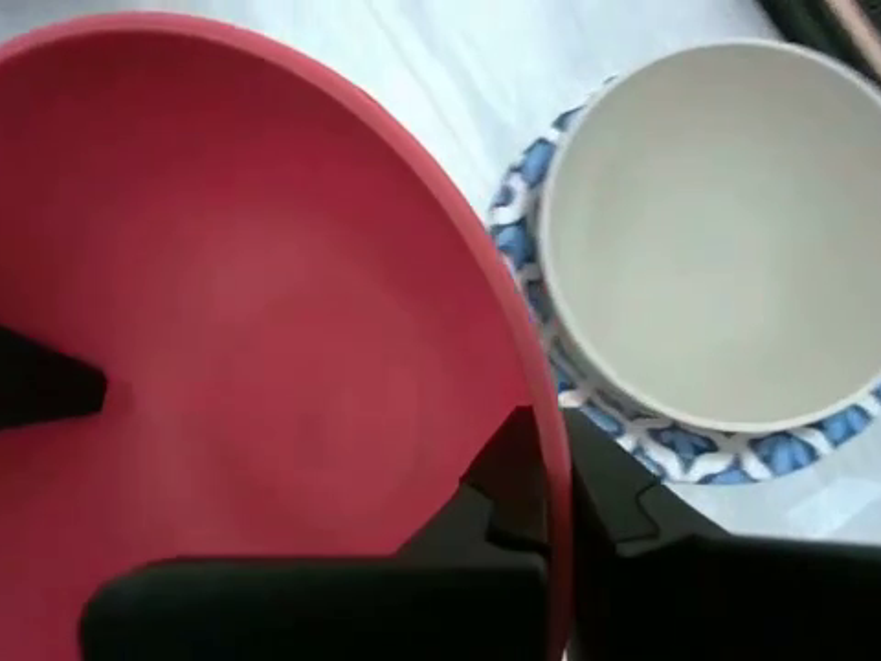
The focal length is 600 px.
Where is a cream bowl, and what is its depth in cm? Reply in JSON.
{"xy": [736, 228], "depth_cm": 29.2}
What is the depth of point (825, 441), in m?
0.243
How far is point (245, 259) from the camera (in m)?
0.146
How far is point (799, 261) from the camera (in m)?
0.270
